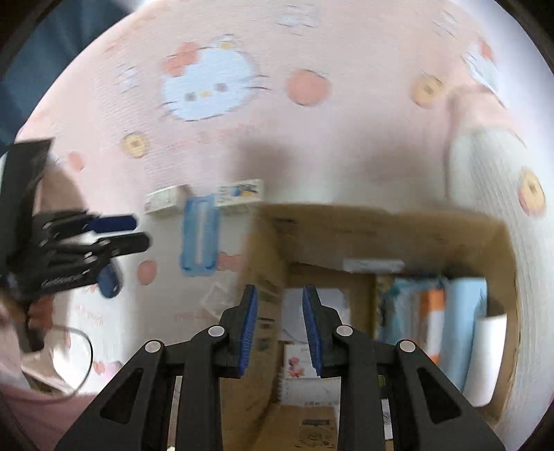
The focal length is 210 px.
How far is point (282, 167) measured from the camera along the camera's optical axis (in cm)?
37.1

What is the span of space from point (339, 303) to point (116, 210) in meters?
0.504

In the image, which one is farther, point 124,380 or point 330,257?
point 330,257

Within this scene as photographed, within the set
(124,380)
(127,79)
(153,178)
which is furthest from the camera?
(153,178)

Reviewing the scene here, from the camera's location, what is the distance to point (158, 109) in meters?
0.266

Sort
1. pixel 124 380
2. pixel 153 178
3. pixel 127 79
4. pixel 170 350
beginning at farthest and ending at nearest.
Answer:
pixel 153 178 → pixel 127 79 → pixel 170 350 → pixel 124 380

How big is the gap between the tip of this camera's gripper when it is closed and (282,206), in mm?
76

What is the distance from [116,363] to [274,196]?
0.611 metres

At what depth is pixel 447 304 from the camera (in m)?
0.182

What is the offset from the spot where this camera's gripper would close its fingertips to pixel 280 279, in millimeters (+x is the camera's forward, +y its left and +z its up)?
(149, -2, -24)

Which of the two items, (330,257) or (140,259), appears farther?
(140,259)

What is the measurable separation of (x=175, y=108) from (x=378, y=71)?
0.332m

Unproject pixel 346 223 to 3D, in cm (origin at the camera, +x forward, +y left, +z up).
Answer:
(18.2, -6.1, 0.9)

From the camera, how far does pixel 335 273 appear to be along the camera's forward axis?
0.303m

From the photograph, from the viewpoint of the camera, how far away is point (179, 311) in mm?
364

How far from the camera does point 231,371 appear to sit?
0.063 m

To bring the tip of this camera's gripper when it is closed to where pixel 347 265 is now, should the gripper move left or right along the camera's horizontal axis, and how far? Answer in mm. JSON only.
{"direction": "right", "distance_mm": 88}

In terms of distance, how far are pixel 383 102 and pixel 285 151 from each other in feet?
0.638

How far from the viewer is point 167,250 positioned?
423mm

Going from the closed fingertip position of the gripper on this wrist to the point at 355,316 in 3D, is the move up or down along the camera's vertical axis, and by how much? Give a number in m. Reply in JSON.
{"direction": "down", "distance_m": 0.081}

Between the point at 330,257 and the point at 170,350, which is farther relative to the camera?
the point at 330,257

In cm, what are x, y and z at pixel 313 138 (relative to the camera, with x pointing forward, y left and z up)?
(33.2, -6.0, 16.0)

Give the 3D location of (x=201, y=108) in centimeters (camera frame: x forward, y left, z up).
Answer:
(28.3, 12.2, 19.9)

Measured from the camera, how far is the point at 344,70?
247 millimetres

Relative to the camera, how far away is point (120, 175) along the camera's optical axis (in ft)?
1.104

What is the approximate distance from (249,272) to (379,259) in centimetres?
15.3

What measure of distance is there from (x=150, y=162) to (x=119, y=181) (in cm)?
9.2
